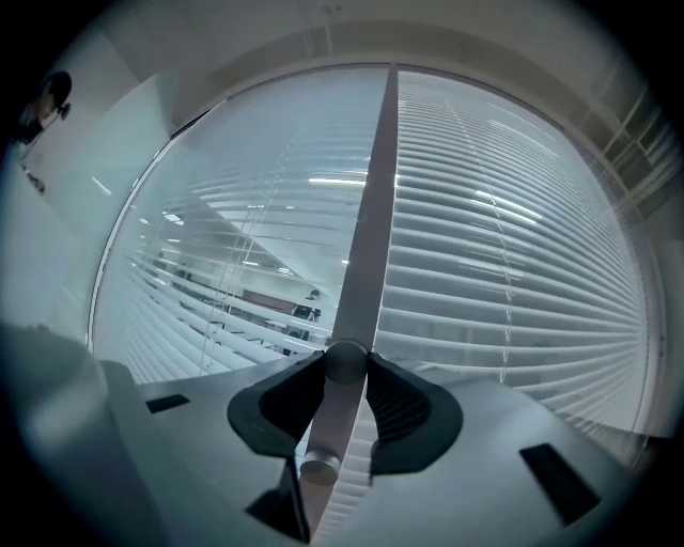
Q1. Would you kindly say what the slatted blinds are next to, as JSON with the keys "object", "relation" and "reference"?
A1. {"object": "slatted blinds", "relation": "next to", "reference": "upright bar between the panes"}

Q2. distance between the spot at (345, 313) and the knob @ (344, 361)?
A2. 37 millimetres

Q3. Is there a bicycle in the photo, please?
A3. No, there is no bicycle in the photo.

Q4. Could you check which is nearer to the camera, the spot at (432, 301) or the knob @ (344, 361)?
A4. the knob @ (344, 361)

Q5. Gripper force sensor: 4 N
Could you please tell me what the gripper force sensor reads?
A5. The gripper force sensor reads 4 N.

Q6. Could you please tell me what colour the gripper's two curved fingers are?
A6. The gripper's two curved fingers are black.

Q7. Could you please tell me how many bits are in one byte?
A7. Eight bits

